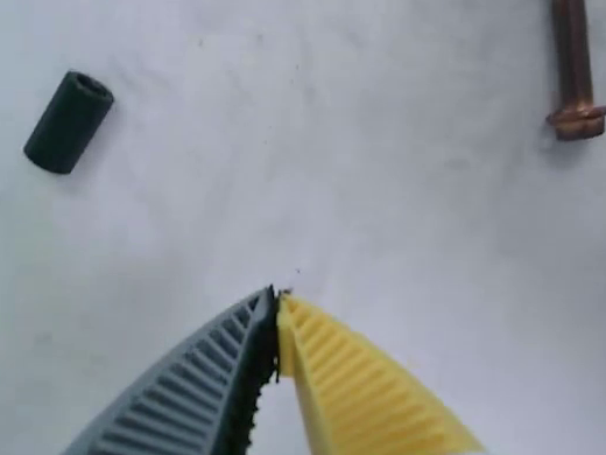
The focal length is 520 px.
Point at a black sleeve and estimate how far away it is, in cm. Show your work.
Pixel: (67, 123)
Edge pixels: (42, 169), (95, 79)
Apparent span = sqrt((95 - 42)^2 + (169 - 79)^2) = 104 px
Actual span: about 4.2 cm
Depth = focal length * actual span / apparent span = 520 * 4.2 / 104 = 21.0 cm
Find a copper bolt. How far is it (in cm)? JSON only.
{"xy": [569, 39], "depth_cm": 18.2}
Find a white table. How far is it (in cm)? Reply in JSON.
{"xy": [325, 172], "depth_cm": 21.3}
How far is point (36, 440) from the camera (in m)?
0.259
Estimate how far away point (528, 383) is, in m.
0.216
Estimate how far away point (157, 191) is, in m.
0.225
